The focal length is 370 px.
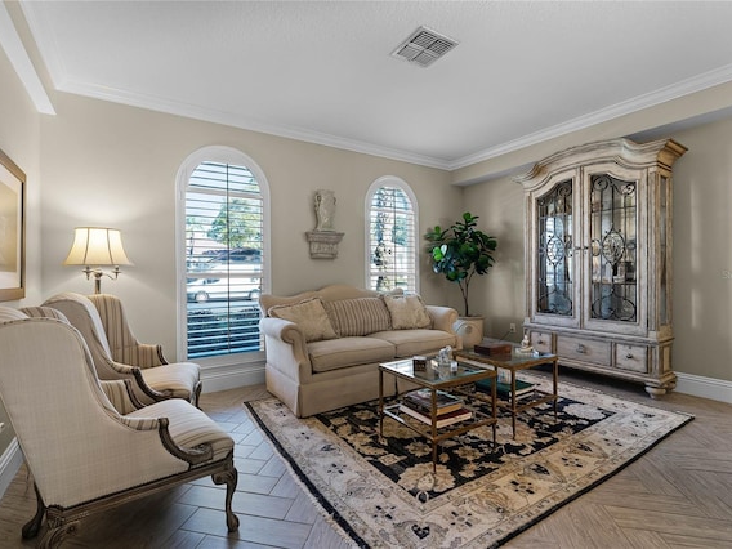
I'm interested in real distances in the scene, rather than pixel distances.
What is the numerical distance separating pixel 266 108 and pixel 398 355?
9.07 feet

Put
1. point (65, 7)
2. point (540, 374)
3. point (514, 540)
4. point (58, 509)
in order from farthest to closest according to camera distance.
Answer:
point (540, 374)
point (65, 7)
point (514, 540)
point (58, 509)

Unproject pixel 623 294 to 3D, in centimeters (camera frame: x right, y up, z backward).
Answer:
(254, -20, -369)

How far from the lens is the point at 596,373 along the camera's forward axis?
3.81m

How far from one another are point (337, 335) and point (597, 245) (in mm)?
2847

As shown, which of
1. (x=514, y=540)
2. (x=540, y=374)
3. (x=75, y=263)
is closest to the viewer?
(x=514, y=540)

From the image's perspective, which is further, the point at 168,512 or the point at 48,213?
the point at 48,213

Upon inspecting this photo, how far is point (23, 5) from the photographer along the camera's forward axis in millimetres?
2126

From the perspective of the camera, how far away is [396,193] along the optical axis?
5.10m

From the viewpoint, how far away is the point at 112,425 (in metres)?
1.42

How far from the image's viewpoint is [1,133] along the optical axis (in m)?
2.09

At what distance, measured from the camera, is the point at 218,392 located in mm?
3612

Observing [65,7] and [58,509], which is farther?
[65,7]

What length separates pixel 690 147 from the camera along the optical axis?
3.60m

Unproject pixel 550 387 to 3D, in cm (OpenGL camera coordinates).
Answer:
(184, -113, -370)

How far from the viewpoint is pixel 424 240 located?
538cm

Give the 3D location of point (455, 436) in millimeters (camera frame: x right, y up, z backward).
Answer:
(575, -1044, -2375)

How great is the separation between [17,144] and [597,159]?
16.0ft

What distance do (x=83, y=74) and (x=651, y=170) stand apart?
5019mm

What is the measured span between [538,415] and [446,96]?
2.92 m

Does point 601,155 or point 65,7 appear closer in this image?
point 65,7

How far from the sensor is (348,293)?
4.34 meters

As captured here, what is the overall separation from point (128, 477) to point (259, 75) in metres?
2.95
